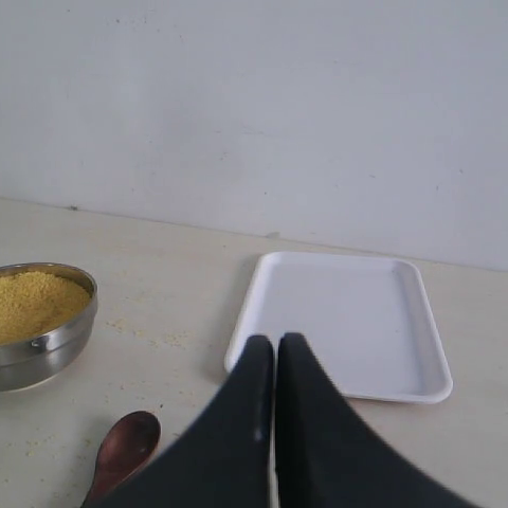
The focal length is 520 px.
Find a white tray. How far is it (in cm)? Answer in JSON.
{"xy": [362, 312], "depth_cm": 56.2}
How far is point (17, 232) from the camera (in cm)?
73.5
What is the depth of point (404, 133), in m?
0.63
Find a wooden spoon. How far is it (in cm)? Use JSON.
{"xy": [129, 443], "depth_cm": 37.6}
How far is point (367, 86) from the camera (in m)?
0.62
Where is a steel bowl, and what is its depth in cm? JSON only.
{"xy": [14, 365], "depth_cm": 39.7}
